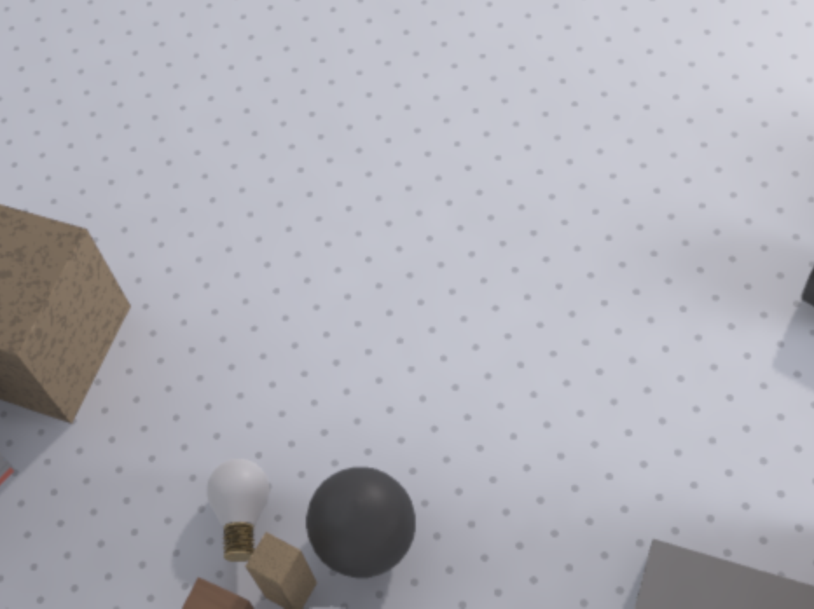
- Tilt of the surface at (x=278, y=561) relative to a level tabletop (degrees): 1
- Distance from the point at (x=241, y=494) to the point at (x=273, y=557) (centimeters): 5.6
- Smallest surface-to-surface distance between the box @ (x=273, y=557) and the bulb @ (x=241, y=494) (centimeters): 1.2
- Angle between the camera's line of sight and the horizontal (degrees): 62
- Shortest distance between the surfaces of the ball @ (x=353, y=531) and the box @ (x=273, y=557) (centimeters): 0.7
